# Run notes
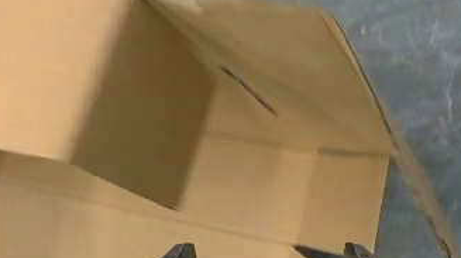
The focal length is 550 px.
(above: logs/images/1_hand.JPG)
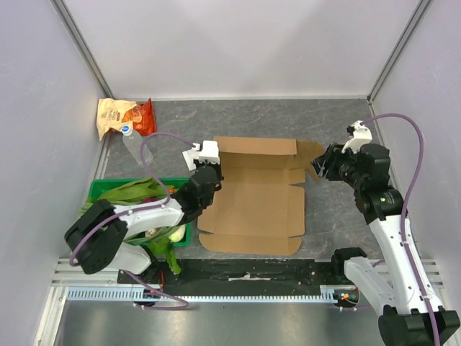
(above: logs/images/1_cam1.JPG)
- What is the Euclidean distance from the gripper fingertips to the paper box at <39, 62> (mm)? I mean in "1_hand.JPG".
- 110 mm
